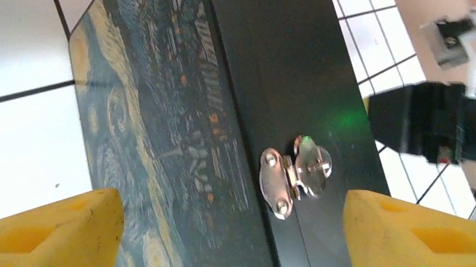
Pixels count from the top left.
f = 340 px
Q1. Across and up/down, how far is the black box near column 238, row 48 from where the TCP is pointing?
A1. 0.00m to the right, 0.03m up

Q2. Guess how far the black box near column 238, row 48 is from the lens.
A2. 0.12m

